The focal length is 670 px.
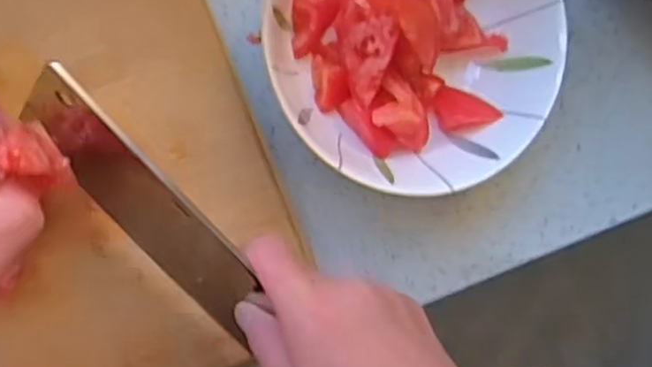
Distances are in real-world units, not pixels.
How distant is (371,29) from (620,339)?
1.25m

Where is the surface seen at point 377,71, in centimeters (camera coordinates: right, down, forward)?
(2.8, -6.5, 39.8)

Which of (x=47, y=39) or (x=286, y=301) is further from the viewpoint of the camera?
(x=47, y=39)

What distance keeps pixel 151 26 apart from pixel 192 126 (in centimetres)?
6.2

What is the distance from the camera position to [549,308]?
146.2cm

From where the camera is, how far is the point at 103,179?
372 millimetres

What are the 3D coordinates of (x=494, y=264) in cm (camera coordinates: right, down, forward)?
(11.1, 5.5, 47.6)

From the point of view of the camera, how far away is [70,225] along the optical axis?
370 millimetres

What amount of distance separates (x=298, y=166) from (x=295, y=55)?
2.76 inches

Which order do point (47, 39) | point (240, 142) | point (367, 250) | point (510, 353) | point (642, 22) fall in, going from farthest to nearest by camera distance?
point (510, 353)
point (642, 22)
point (367, 250)
point (240, 142)
point (47, 39)

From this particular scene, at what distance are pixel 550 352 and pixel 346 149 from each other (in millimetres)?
1200

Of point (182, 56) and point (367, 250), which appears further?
point (367, 250)

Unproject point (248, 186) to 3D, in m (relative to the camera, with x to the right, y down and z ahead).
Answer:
(-0.047, 0.002, 0.398)

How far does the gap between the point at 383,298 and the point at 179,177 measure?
14.6cm

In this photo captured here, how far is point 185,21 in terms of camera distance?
387 millimetres

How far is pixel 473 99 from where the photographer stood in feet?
1.44

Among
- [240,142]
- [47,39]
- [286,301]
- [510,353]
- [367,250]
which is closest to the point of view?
[286,301]

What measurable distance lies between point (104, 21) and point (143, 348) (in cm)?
19.1

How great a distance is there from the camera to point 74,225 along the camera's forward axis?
371 millimetres

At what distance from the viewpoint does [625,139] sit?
0.51 metres

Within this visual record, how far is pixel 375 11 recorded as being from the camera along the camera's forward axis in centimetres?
39.2

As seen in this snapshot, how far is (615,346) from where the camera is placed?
145.1 centimetres
